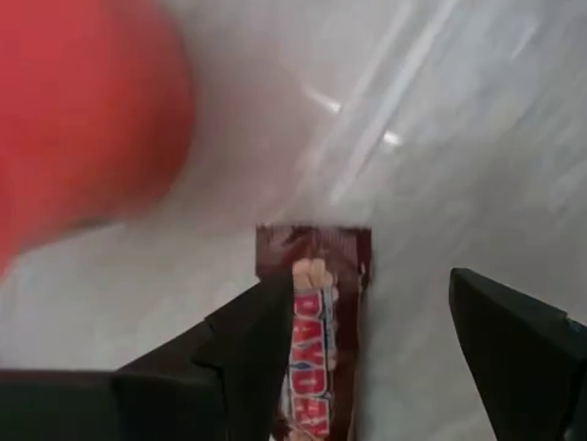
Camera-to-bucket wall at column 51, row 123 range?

approx. 0.108 m

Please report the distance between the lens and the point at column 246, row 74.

approx. 0.160 m

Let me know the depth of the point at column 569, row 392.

approx. 0.056 m

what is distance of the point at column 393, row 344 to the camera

approx. 0.154 m

